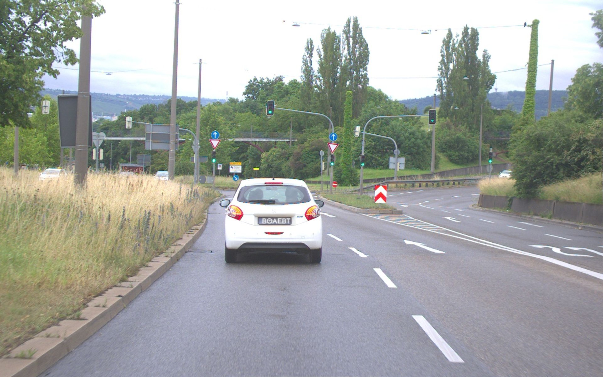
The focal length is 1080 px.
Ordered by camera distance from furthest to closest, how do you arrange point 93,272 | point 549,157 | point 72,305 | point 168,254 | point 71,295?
point 549,157
point 168,254
point 93,272
point 71,295
point 72,305

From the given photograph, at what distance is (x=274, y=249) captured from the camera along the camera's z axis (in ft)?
57.0

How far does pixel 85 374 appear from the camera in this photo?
320 inches

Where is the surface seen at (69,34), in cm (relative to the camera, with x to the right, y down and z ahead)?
(-565, -366, 2641)

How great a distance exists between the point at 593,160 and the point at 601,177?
5151 millimetres

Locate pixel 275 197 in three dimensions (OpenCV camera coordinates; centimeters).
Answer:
(-39, 21, 1750)

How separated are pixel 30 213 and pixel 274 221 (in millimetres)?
5066

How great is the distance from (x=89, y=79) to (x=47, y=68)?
742cm

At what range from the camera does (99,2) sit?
2614 cm

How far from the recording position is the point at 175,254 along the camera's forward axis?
707 inches

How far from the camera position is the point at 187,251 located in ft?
63.9

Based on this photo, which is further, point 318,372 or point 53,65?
point 53,65

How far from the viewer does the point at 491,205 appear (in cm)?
6944

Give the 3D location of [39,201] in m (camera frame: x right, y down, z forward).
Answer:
(-4.92, 0.32, 20.34)

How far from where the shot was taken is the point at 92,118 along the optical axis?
32109 millimetres

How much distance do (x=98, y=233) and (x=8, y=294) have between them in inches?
224

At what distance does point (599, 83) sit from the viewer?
1467 inches

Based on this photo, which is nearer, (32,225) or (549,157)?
(32,225)

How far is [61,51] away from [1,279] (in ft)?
48.4

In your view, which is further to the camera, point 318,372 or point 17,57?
point 17,57

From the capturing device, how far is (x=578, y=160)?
53.4 m

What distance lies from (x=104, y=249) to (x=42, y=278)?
166cm

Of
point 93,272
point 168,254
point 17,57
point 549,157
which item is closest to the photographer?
point 93,272
